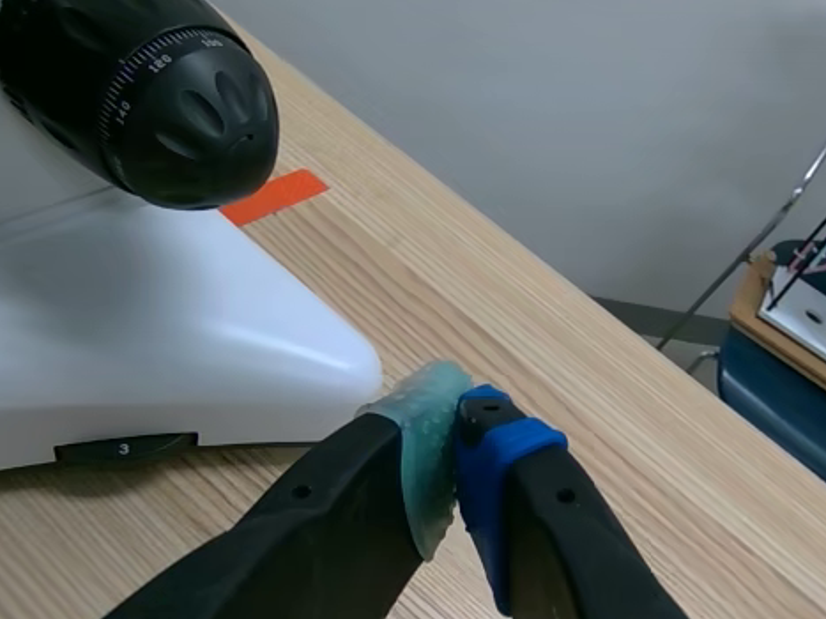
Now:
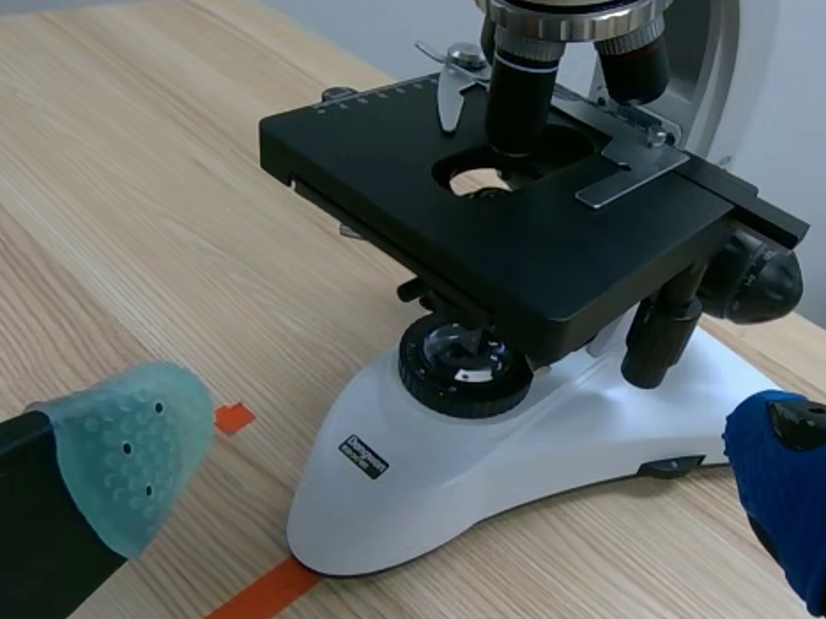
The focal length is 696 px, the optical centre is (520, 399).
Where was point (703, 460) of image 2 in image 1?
[198, 440]
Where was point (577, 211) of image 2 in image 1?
out of view
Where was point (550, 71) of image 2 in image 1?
out of view
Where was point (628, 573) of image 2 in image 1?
out of view
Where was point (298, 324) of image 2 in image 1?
out of view
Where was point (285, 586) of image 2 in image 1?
out of view
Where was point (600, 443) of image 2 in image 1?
out of view
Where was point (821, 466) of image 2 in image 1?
on the gripper
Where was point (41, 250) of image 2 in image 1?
out of view
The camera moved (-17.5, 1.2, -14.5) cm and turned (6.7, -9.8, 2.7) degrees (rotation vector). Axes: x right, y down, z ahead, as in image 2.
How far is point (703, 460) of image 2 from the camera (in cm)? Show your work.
In image 1: (198, 440)
Lens distortion: small
Without the rotation = (198, 440) rotated by (-6.7, 9.8, -2.7) degrees = (334, 530)
Parallax in x = 334 - 703 = -369 px
Pixels from centre = 334 - 520 = -186 px
Depth = (focal length × move right - pixels from centre × move ahead) / parallax = (696 × (-17.5) - (-186) × (-14.5)) / (-369) = (-12180 - 2697) / (-369) = -14877 / (-369) = 40.3 cm
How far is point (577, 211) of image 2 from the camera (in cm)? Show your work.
In image 1: out of view, so can't triangulate
Depth by eye ≈ 23.6 cm
